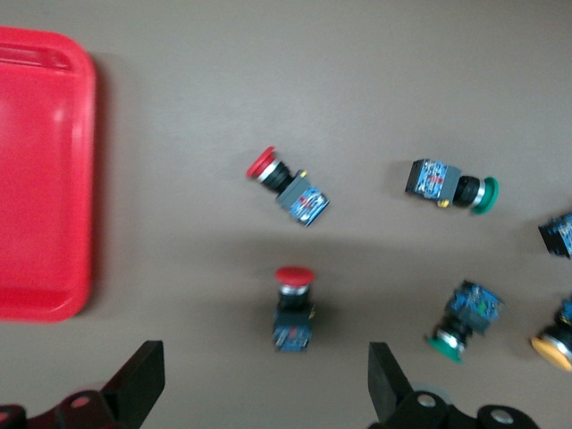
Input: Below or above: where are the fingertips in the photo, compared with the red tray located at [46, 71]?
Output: Below.
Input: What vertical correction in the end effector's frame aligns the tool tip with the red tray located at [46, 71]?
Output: 18.8 centimetres up.
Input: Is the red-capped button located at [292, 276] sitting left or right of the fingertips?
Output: Right.
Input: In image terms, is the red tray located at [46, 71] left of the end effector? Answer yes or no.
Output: Yes.
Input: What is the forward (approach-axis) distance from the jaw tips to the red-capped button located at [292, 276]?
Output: 16.9 centimetres.
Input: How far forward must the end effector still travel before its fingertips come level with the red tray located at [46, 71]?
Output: 18.0 centimetres.
